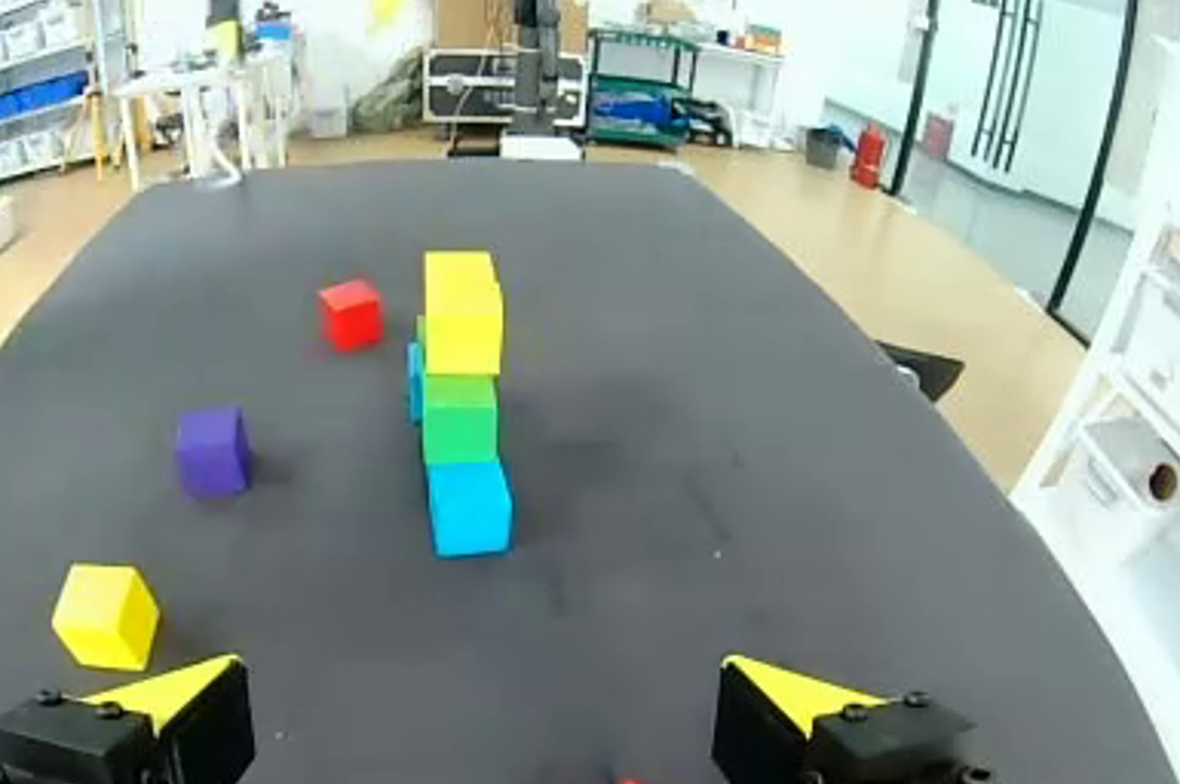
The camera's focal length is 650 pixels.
The blue cube at (470, 500) is roughly 0.032 m across.
Looking at the green cube at (458, 408) and the yellow cube at (108, 614), the one further back is the green cube.
The Euclidean distance from the blue cube at (470, 500) to the purple cube at (213, 448) measures 0.121 m.
